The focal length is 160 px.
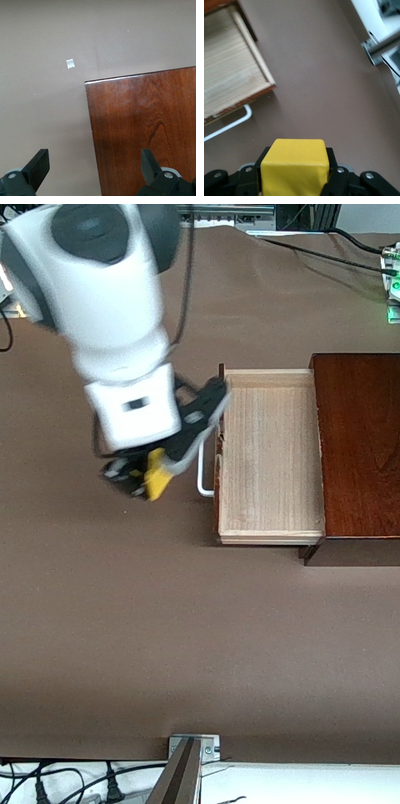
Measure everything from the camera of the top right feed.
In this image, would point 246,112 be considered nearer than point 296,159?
No

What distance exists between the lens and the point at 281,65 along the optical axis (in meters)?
0.522

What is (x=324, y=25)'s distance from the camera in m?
0.541

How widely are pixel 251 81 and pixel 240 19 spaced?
5.89 inches

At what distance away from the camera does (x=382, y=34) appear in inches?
21.62

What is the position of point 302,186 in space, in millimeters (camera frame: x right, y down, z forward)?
(0, 65, 115)

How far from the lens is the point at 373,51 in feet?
1.673

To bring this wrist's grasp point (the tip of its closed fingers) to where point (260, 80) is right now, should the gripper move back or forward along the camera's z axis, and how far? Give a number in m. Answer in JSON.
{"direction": "forward", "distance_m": 0.234}

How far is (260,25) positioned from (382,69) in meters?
0.451

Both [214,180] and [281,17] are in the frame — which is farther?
[281,17]

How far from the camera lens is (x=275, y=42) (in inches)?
20.58

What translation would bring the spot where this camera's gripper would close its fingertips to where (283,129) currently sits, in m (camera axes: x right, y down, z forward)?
(-0.056, 0.041, 0.353)

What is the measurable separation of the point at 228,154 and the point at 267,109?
0.604 feet

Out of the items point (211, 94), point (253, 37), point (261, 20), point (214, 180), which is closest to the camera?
point (214, 180)

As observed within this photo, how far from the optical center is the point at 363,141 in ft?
1.778

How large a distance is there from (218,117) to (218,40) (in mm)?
184

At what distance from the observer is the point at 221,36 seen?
382 millimetres

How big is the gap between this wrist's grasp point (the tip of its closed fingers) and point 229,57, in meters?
0.322

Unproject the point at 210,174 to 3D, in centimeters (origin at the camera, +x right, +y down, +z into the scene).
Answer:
(-6.2, 5.2, 10.9)

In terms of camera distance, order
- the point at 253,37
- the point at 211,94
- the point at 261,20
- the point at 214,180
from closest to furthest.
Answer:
the point at 214,180 → the point at 211,94 → the point at 253,37 → the point at 261,20

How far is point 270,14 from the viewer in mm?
524

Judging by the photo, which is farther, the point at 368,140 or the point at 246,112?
the point at 368,140

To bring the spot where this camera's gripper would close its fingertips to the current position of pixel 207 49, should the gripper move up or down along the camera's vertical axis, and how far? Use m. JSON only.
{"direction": "up", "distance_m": 0.174}

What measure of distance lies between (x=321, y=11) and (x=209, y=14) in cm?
34.4

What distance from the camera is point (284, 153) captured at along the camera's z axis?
13.0cm

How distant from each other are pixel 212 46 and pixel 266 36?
0.613ft

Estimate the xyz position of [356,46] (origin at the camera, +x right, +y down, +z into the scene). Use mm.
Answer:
(195, -185, 550)
